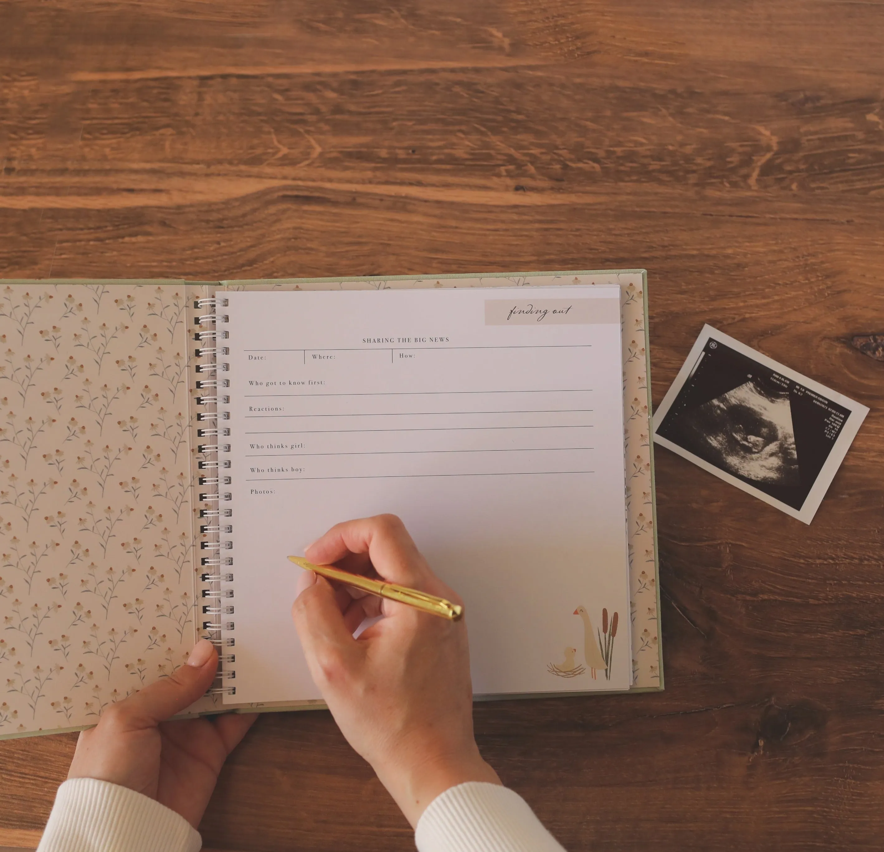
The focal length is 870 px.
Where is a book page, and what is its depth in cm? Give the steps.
Location: (434, 463)
Edge pixels: (222, 374), (625, 551)
Size in pixels = √((625 - 222)² + (551 - 374)²) = 440 px
True size ≈ 26.2 cm
Depth = focal length · true size / size in pixels = 870 · 26.2 / 440 = 51.8 cm
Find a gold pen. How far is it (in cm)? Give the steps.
Location: (387, 590)
Edge pixels: (290, 558), (461, 615)
Size in pixels = √((461 - 290)² + (615 - 558)²) = 180 px
True size ≈ 9.2 cm
Depth = focal length · true size / size in pixels = 870 · 9.2 / 180 = 44.5 cm
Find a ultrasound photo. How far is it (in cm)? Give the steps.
Location: (752, 422)
Edge pixels: (674, 385), (839, 461)
Size in pixels = √((839 - 674)² + (461 - 385)²) = 182 px
True size ≈ 11.2 cm
Depth = focal length · true size / size in pixels = 870 · 11.2 / 182 = 53.5 cm
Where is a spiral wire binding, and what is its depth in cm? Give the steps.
Location: (212, 495)
Edge pixels: (207, 298), (220, 694)
Size in pixels = √((220 - 207)² + (694 - 298)²) = 396 px
True size ≈ 23.5 cm
Depth = focal length · true size / size in pixels = 870 · 23.5 / 396 = 51.6 cm
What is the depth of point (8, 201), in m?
0.545
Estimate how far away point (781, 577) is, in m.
0.533
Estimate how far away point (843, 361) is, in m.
0.547
